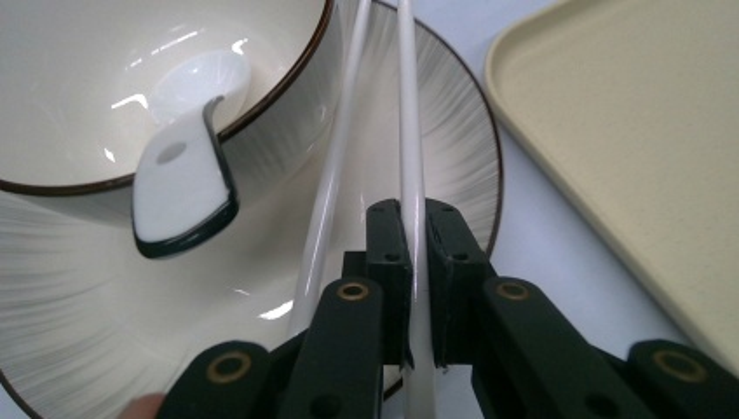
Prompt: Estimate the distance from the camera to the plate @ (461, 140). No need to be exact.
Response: Maybe 137 millimetres.

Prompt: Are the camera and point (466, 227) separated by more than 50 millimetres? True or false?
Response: true

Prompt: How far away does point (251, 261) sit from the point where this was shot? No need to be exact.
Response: The depth is 140 millimetres.

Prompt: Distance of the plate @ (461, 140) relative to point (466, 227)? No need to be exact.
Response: They're about 60 millimetres apart.

